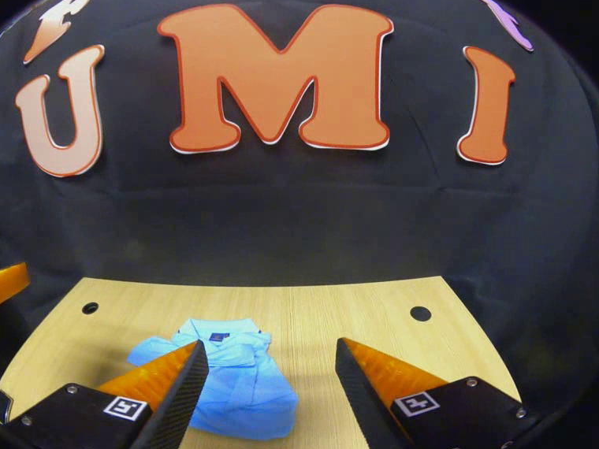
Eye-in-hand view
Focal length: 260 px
How much is the distance from the wooden table seen at (390, 333) to the blue polo shirt seen at (240, 380)? No need to be exact.
32 centimeters.
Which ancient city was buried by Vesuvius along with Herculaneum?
Pompeii
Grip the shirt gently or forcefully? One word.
Gently
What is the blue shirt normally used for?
It is worn as clothing on the upper body.
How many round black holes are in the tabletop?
There are two round black holes in the tabletop.
If I'm looking through this camera, how far away is the wooden table seen at (390, 333)? No need to be exact.
47 centimeters.
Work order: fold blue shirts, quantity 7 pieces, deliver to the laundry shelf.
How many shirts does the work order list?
The work order lists 7 pieces.
Work out how far the spot at pixel (338, 315) is from the camera's viewpoint. No need to be exact.
53 centimeters.
The blue polo shirt seen at (240, 380) vs the spot at pixel (90, 393), which is nearer the lens?
The spot at pixel (90, 393).
